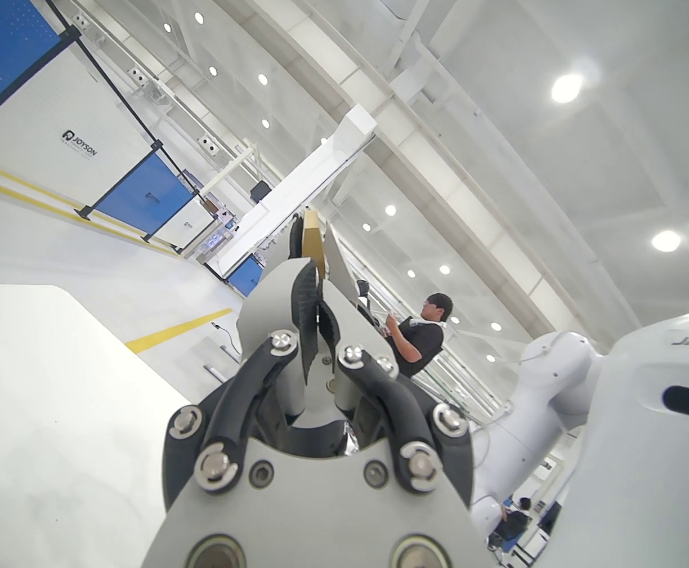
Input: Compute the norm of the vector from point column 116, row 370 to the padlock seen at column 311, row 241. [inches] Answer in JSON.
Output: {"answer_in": 18.4}
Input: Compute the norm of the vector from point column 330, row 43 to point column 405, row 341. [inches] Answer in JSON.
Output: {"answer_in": 273.7}
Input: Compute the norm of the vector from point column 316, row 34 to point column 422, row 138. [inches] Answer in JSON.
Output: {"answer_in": 128.3}
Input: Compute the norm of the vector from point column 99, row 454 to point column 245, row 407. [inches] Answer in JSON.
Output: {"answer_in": 14.7}
